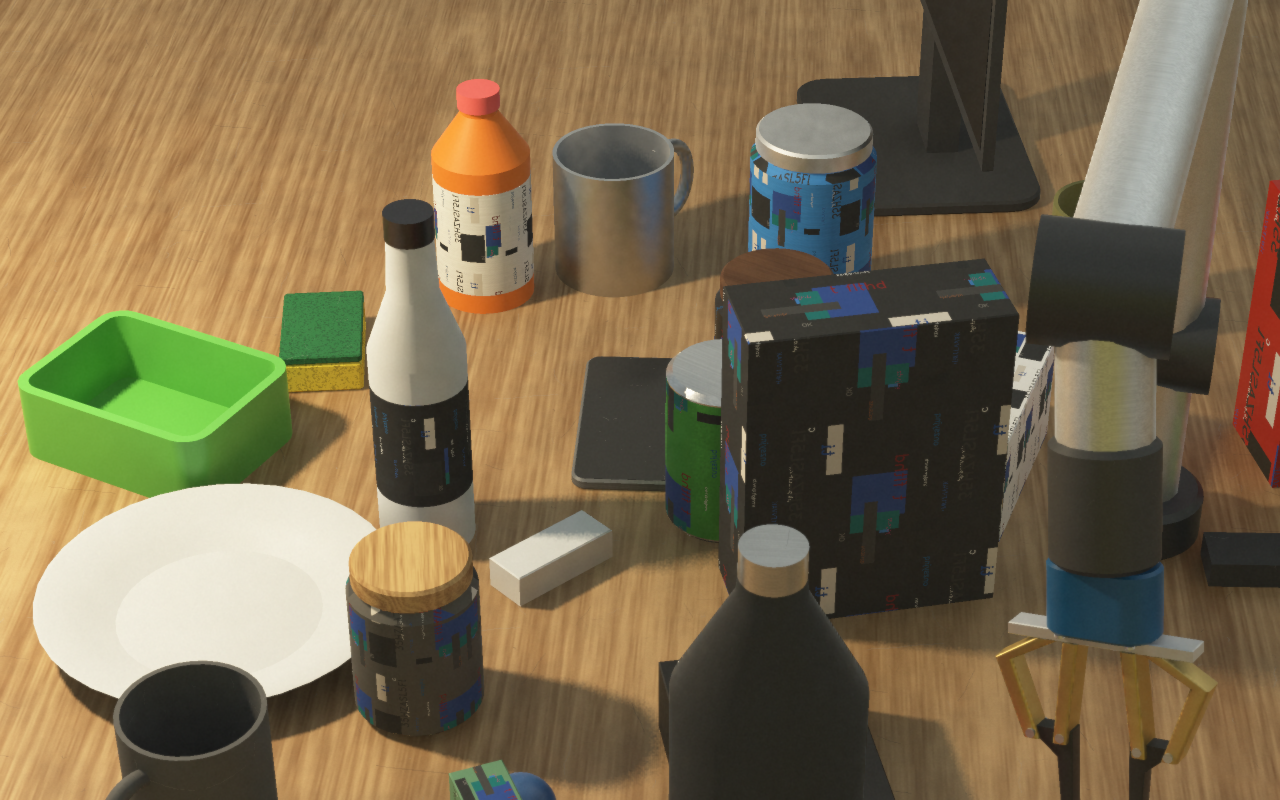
How far from the camera would you say the bottle at pixel (483, 206) is?
Answer: 5.8ft
Of the two, the monitor at pixel (933, 124) and the box at pixel (871, 429), which is closest to the camera?
Answer: The box
In this photo, does point (1201, 10) lie less than 2ft from the point the shot was taken from? Answer yes or no.
Answer: No
